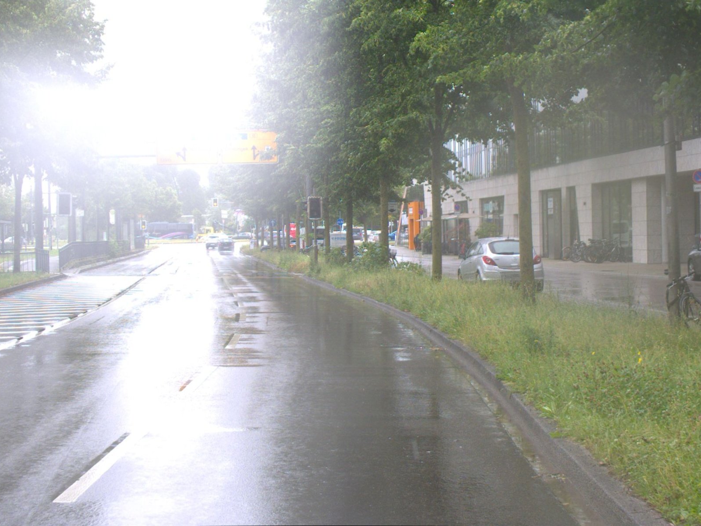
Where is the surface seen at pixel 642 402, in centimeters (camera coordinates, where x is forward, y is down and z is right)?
(1081, 99, 210)

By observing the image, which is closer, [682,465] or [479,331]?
[682,465]

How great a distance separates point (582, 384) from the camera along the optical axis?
12821 millimetres

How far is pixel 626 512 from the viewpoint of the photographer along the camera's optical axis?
27.2 ft

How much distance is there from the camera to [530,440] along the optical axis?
1350cm

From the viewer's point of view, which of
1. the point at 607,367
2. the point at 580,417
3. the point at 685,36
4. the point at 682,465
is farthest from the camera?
the point at 685,36

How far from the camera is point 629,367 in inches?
534

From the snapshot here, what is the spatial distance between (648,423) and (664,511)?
9.28 ft

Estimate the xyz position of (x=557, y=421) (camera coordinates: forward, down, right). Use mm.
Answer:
(11415, 1193, 1566)

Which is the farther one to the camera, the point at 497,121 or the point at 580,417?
the point at 497,121

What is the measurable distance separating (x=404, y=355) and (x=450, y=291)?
30.4 meters

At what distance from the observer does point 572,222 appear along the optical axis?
2976 inches

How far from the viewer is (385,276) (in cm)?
3940

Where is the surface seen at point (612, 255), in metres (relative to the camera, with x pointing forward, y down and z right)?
(65.70, -0.33, 11.44)

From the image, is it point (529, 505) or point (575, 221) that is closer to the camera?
point (529, 505)

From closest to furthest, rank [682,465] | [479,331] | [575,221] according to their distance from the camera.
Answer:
[682,465], [479,331], [575,221]

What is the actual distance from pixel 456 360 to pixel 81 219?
52.8 metres

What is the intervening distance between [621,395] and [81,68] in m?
36.1

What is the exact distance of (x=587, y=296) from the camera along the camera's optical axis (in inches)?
871

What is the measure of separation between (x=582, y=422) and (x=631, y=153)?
2256 inches

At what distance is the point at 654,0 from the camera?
1657cm

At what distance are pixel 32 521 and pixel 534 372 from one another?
6.70 m

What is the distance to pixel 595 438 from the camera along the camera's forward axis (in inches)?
403
